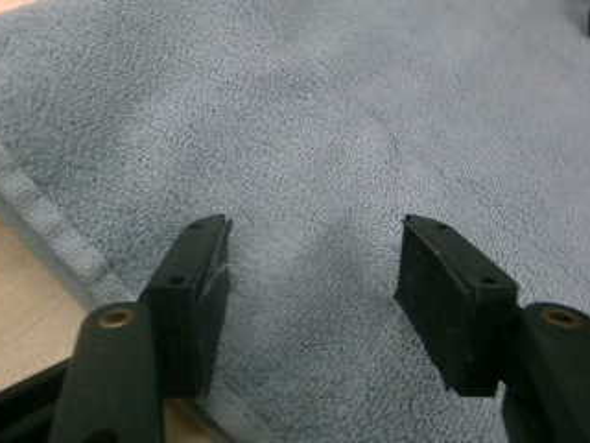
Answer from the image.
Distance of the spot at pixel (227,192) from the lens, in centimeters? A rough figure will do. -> 11 cm
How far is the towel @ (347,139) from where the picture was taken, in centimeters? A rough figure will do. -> 14 cm
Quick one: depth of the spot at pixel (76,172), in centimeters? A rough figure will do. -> 9 cm
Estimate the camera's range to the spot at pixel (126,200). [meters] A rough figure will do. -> 0.10 m
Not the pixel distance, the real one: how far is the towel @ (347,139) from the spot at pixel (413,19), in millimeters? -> 96 mm
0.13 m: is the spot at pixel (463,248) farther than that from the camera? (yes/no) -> no
